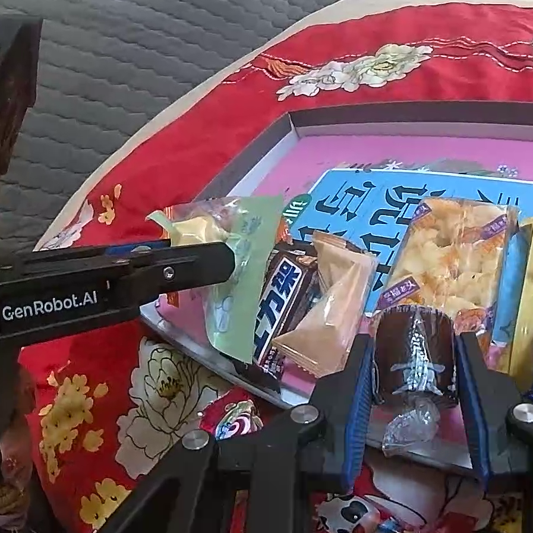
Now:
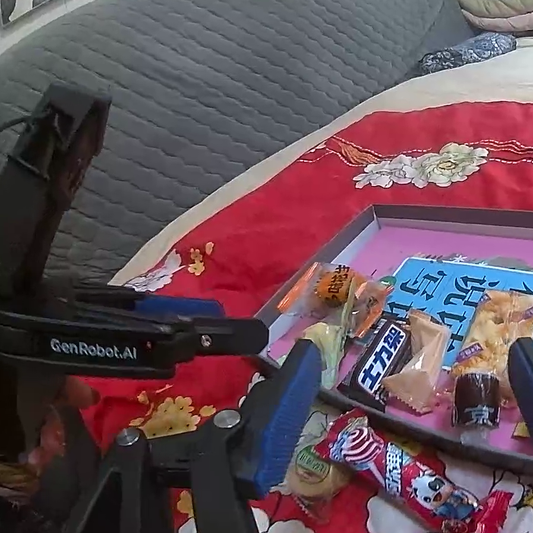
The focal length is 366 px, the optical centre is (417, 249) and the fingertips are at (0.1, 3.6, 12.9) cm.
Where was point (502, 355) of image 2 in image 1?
[450, 297]
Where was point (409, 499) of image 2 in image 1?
[317, 531]
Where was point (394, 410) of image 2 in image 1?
[295, 381]
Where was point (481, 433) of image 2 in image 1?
[423, 414]
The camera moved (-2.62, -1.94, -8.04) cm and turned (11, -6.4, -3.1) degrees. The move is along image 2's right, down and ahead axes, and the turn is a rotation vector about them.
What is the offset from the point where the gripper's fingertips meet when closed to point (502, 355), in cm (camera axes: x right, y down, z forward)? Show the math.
In image 1: (450, 297)
Lens distortion: too large to triangulate
Depth: about 21.0 cm
Right of the camera: about 5.1 cm
Down from the camera: about 6.4 cm
From the fingertips = (right, down, depth) - fingertips = (5.1, 6.4, 21.0) - (0.1, 3.6, 12.9) = (5.0, 2.8, 8.1) cm
Between the fingers? no
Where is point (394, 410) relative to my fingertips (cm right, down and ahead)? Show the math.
In image 1: (295, 381)
Lens distortion: too large to triangulate
Depth: about 22.6 cm
Right of the camera: about -1.5 cm
Down from the camera: about 10.7 cm
From the fingertips = (right, down, depth) - fingertips = (-1.5, 10.7, 22.6) - (0.1, 3.6, 12.9) = (-1.6, 7.1, 9.7) cm
Between the fingers? no
